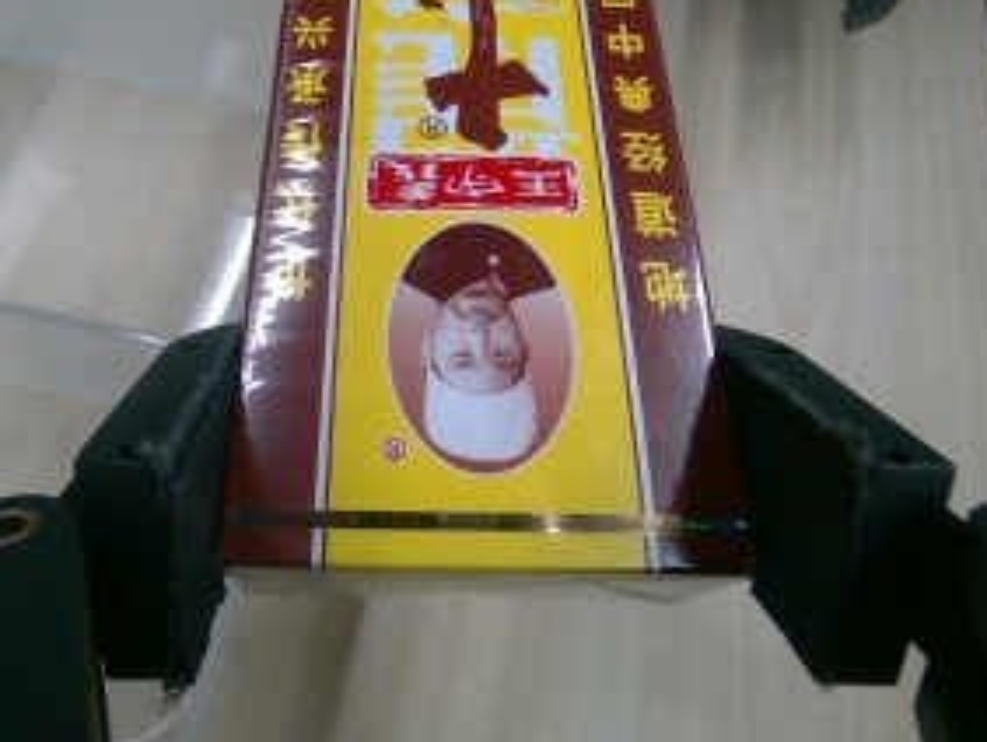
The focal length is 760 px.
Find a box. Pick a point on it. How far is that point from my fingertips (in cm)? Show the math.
Where the fingertips would meet: pixel (475, 372), depth ≈ 11.2 cm
Box: pixel (484, 425), depth ≈ 7.6 cm
Ahead = object depth − fingertip depth = 7.6 − 11.2 = -3.6 cm
Right of the fingertips ≈ -0.3 cm
Down from the fingertips ≈ 0.3 cm
Distance = √(ahead² + right² + down²) = √((-3.6)² + (-0.3)² + 0.3²) = 3.6 cm
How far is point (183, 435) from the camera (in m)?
0.066
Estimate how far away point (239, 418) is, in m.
0.078
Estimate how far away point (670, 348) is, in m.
0.080
